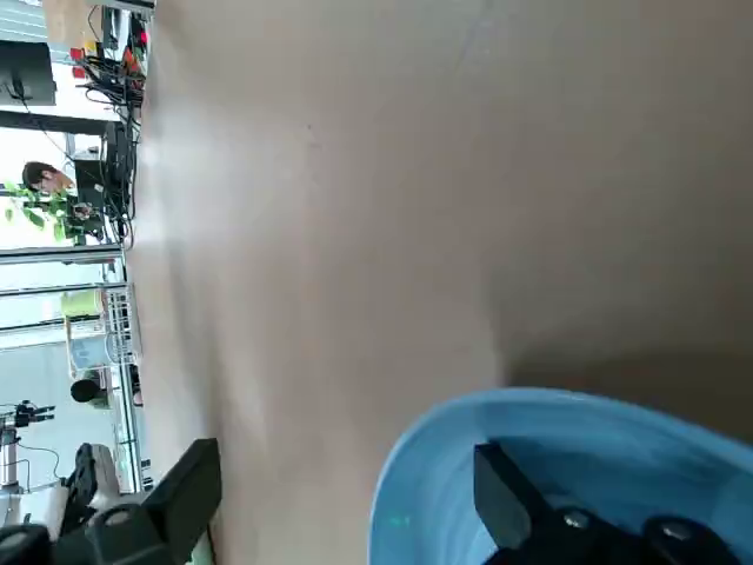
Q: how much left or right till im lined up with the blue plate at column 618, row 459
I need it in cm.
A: Right: 6.8 cm.
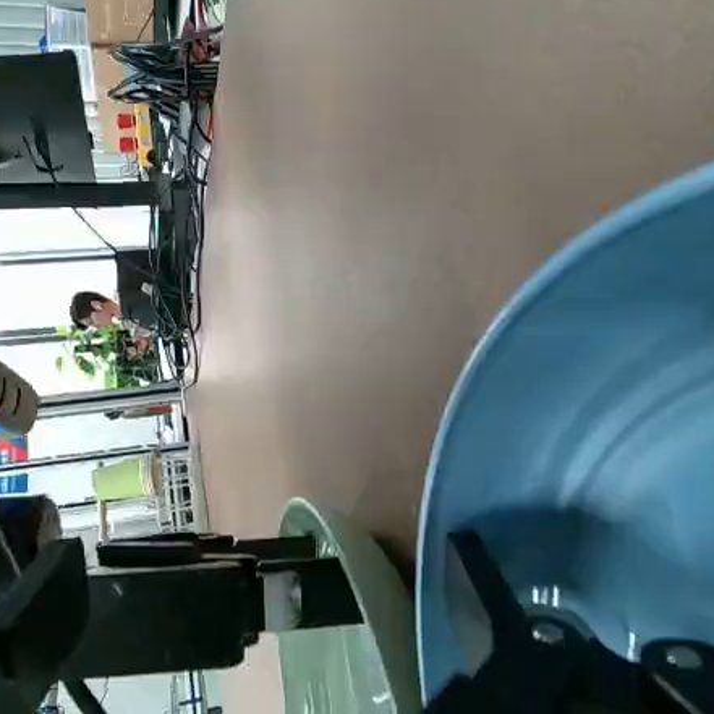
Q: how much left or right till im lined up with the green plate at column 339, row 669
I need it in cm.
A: Right: 2.3 cm.
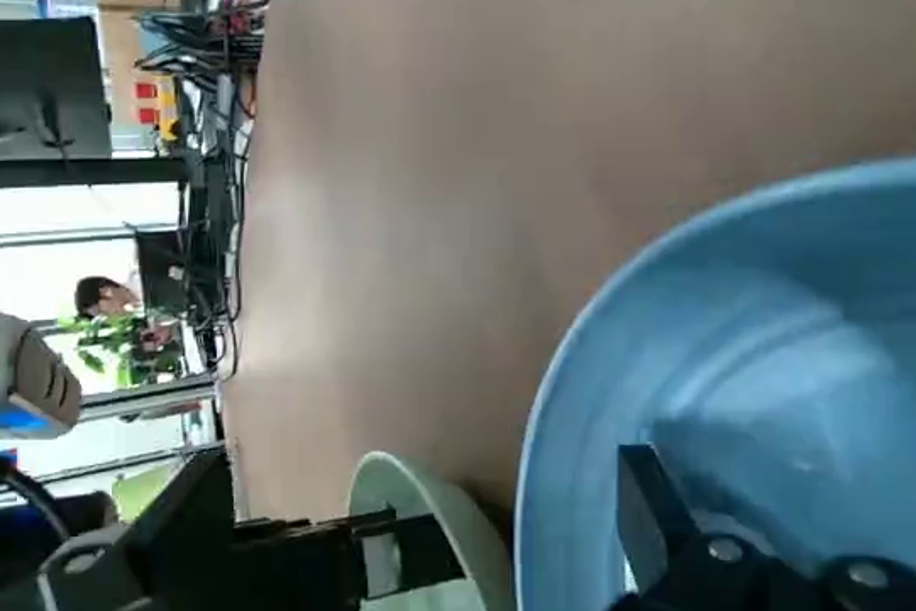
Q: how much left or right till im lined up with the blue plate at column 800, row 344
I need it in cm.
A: Right: 6.7 cm.
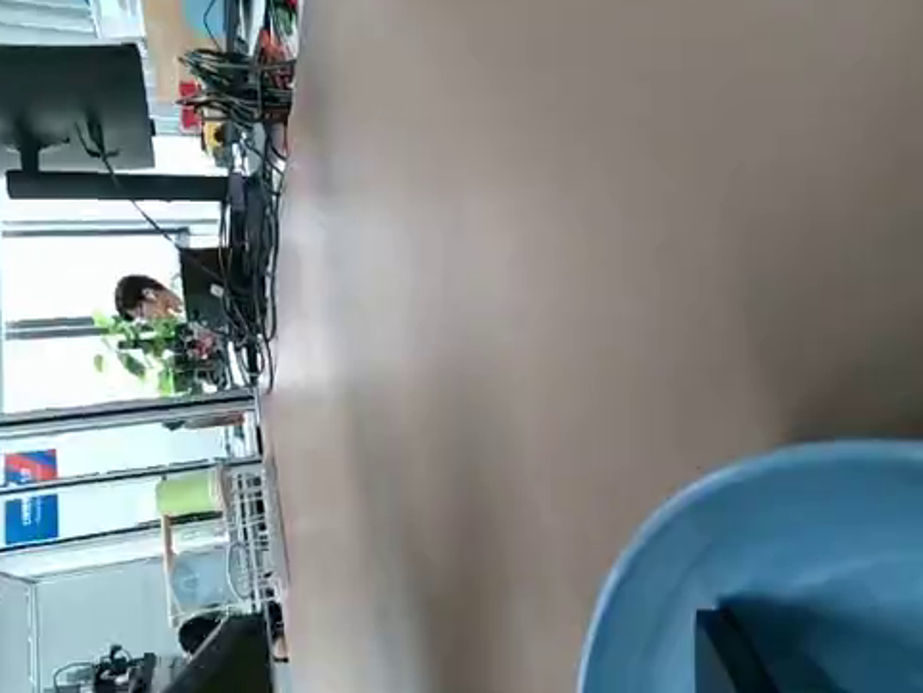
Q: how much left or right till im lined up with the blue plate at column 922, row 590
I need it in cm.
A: Right: 6.8 cm.
